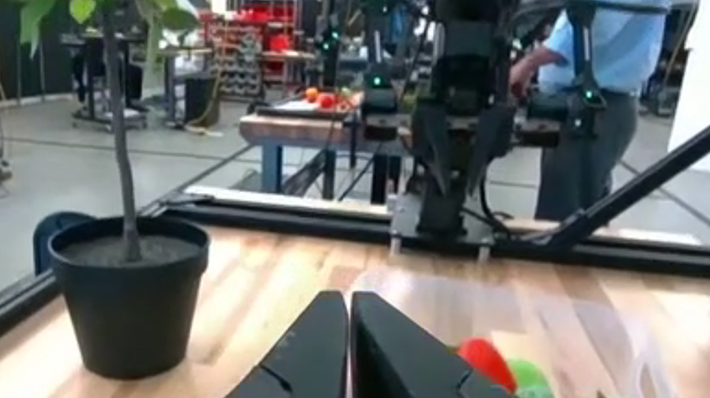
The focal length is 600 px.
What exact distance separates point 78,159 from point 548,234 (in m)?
4.376

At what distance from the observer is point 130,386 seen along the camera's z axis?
41.3 cm

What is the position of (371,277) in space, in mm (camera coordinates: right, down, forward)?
(17, 85, 652)

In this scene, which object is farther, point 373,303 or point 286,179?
point 286,179

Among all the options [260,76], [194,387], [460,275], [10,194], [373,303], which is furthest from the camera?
[260,76]

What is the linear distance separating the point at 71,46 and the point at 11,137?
1043 millimetres

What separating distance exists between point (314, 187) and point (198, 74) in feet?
8.743

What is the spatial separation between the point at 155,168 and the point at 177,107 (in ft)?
4.393

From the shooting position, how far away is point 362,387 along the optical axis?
9.0 cm

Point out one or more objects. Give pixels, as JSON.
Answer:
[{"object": "tupperware", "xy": [548, 365]}]

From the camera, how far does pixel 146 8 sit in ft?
1.348

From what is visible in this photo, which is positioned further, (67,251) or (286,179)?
(286,179)

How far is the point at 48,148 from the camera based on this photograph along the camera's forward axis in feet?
15.125

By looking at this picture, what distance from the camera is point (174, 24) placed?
0.423 meters

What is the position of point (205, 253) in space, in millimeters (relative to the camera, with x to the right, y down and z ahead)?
(-111, 40, 435)

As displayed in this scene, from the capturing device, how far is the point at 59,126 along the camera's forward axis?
16.607ft

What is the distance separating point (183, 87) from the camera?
498.6 cm

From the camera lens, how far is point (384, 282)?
63.7 cm
